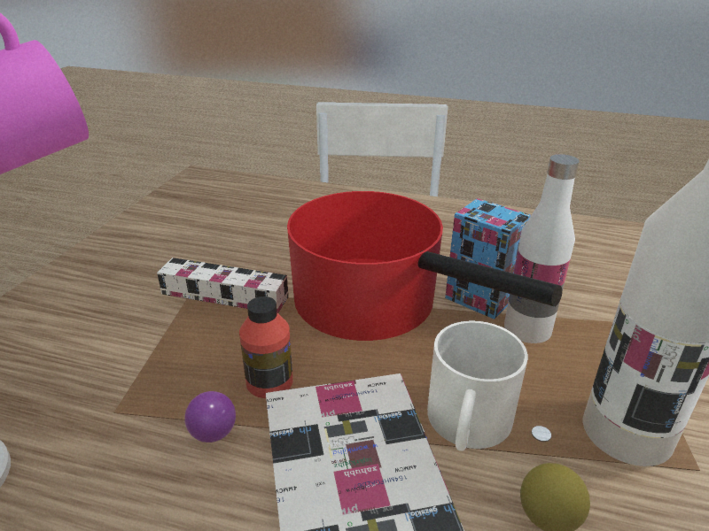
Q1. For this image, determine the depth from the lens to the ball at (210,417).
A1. ~53.7 centimeters.

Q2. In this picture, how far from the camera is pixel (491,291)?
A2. ~72.1 centimeters.

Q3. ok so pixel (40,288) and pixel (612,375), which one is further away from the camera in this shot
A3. Pixel (40,288).

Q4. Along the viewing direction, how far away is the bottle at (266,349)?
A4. ~57.8 centimeters.

